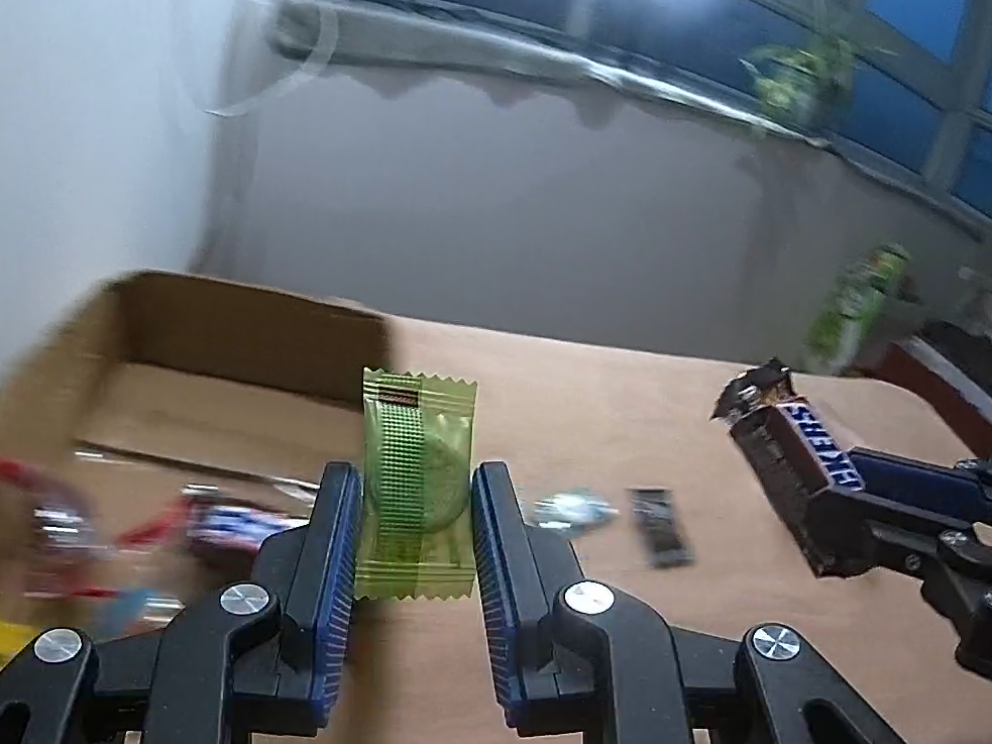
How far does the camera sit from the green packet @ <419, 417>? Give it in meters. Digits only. 0.122
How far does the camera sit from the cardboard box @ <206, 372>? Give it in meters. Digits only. 0.348
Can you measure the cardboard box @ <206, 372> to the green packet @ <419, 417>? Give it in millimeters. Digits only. 258
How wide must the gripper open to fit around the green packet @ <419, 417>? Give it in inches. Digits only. 0.8
